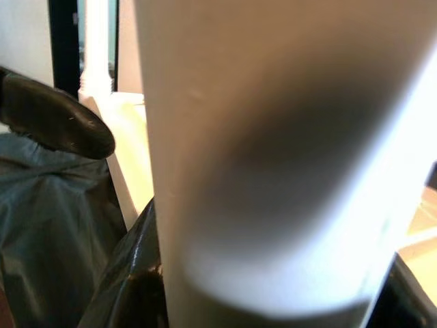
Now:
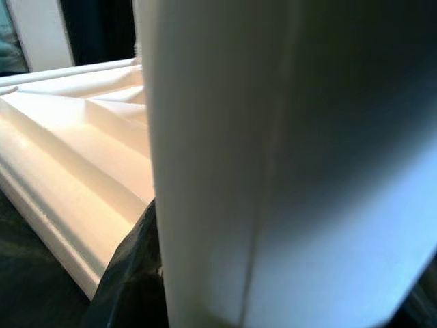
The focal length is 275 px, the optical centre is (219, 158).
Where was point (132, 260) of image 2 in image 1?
on the gripper
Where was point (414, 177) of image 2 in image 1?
out of view
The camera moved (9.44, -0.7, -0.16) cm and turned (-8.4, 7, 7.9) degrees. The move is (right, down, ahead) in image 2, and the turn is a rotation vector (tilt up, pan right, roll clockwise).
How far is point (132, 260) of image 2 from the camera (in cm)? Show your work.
Same point in image 1: it moves with the camera, so can't triangulate
Depth by eye ≈ 6.2 cm
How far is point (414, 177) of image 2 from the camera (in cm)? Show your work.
Same point in image 1: out of view, so can't triangulate
Depth by eye ≈ 5.3 cm
